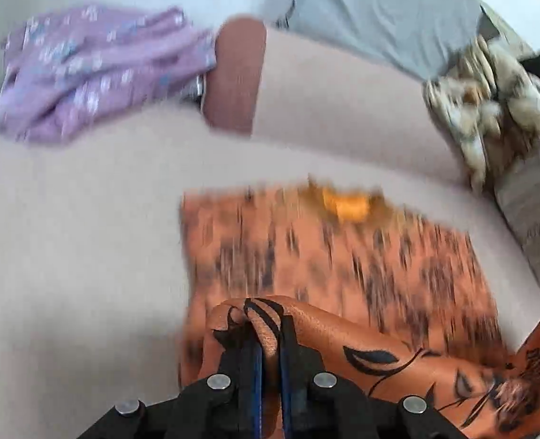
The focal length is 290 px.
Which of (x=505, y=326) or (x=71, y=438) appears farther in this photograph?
(x=505, y=326)

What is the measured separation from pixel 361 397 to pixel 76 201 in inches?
15.12

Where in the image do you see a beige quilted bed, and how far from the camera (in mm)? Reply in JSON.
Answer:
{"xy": [29, 255], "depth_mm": 244}

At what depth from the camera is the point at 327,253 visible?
0.349m

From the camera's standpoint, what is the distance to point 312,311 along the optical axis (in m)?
0.127

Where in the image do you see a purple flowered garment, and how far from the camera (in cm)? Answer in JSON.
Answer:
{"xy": [95, 64], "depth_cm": 40.7}

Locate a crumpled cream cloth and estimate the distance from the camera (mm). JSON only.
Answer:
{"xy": [485, 107], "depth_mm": 584}

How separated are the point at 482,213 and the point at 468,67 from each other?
40.6cm

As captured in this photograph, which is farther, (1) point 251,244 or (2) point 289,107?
(2) point 289,107

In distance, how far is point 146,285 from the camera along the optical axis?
0.893 ft

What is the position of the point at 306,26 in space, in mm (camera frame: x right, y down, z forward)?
(88, -464, 581)

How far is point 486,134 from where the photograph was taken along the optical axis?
61.6cm

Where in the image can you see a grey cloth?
(376, 3)

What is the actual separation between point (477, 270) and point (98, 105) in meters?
0.751

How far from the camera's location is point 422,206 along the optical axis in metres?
0.548

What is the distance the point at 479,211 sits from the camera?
643 millimetres

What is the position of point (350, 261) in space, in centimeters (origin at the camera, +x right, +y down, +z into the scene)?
(10.0, 5.2, 34.9)

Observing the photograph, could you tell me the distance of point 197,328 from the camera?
23.3cm

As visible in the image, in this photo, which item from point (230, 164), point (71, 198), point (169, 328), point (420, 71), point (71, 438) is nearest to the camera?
point (71, 438)

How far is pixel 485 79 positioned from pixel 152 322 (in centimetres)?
91.2

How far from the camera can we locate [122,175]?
37.7 centimetres
